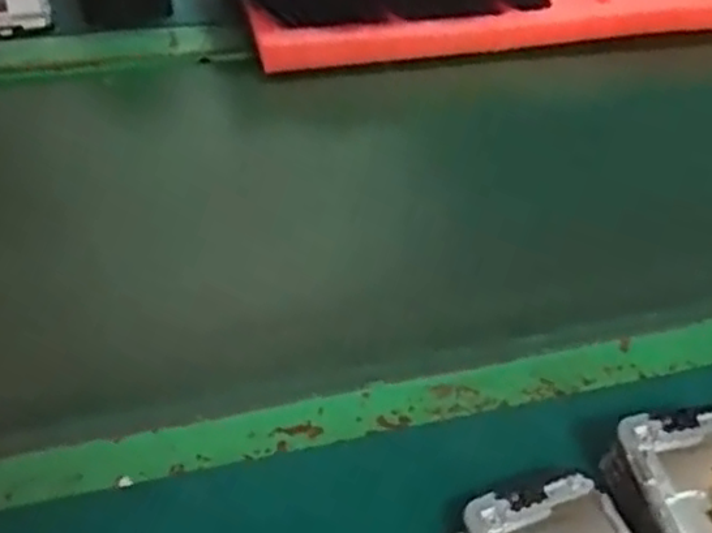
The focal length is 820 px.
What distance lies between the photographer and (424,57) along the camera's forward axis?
2.395 feet

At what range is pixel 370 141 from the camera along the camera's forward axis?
2.549ft

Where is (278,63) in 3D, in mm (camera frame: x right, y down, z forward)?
(-61, -158, 695)

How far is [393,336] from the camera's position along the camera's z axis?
80.1 cm

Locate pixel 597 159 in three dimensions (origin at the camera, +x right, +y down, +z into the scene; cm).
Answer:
(22.6, -9.4, 78.2)

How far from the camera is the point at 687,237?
2.484 feet

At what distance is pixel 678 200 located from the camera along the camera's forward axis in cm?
76.3

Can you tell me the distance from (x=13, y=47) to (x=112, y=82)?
3.30 inches

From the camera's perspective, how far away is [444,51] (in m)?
0.73

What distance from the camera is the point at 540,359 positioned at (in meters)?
0.49

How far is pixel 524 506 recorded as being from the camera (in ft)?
1.31

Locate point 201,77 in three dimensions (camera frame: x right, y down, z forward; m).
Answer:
(-0.128, -0.152, 0.721)

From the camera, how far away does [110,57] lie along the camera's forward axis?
28.23 inches
